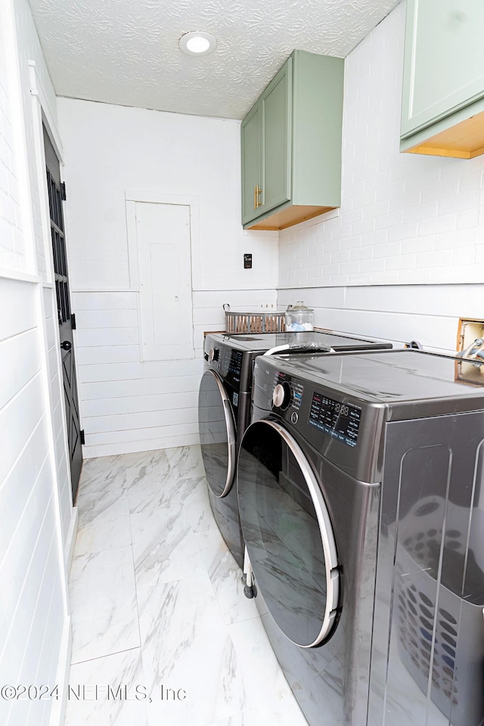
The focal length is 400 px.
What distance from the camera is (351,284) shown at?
2.29 metres

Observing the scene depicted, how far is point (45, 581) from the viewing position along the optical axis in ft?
3.90

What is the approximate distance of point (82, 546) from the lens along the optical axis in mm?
2045

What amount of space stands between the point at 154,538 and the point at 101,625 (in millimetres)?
563

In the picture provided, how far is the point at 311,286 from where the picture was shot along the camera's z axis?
2791 millimetres

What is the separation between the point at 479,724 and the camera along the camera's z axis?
1042 mm

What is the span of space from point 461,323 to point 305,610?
1194mm

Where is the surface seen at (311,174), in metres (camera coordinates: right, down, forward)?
(0.40, -1.08, 2.31)

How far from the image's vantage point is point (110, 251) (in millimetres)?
2947

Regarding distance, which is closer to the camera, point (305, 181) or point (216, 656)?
point (216, 656)

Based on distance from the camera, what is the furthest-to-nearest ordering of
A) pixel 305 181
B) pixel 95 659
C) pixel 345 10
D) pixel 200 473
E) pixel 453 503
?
pixel 200 473 > pixel 305 181 > pixel 345 10 > pixel 95 659 > pixel 453 503

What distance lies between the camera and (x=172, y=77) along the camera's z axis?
96.3 inches

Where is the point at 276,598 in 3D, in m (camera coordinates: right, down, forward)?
(0.10, 0.72, 1.23)

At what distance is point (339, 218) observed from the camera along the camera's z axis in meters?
2.38

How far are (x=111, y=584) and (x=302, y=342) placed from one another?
1.35 metres

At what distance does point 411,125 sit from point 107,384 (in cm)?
253

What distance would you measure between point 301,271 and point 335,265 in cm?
51

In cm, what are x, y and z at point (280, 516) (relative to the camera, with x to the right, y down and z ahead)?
(11, 43, 115)

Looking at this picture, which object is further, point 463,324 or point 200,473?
point 200,473

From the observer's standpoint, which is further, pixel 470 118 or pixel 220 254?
pixel 220 254

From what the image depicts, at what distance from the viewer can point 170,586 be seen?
1.77 meters

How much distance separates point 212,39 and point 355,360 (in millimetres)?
1863

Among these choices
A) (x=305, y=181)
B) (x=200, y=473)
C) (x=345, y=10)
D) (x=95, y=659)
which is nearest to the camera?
(x=95, y=659)
